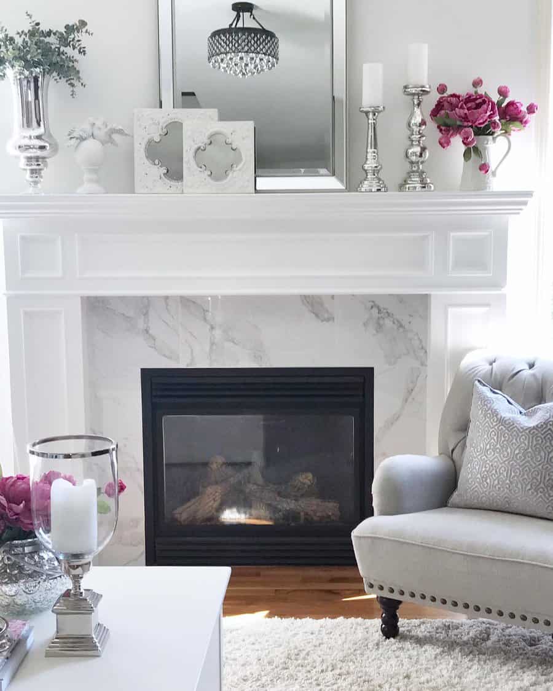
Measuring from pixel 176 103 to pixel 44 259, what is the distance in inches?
30.5

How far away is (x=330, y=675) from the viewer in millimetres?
2252

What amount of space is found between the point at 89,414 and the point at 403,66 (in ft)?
5.98

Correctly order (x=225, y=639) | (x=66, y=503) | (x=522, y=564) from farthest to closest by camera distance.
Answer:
1. (x=225, y=639)
2. (x=522, y=564)
3. (x=66, y=503)

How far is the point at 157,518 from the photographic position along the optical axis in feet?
10.6

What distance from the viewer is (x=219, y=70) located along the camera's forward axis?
302cm

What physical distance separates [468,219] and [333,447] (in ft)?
3.44

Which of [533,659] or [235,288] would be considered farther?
[235,288]

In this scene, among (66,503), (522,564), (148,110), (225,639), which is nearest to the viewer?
(66,503)

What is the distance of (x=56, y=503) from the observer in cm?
145

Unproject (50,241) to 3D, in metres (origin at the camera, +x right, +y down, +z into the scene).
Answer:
(-0.85, -0.39, 2.98)

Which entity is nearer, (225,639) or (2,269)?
(225,639)

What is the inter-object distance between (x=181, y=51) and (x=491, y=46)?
1175mm

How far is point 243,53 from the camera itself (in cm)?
301

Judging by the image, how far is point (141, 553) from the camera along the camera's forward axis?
3223 mm

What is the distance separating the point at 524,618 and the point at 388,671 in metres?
0.43

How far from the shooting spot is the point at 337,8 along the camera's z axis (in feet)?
9.78

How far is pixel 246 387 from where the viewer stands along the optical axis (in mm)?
3182

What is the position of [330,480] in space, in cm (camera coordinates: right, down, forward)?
(22, 55, 326)

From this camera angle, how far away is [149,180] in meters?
2.94

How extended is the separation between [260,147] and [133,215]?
0.55 m

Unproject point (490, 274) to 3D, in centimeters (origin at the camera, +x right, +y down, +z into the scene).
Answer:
(79, -26, 293)
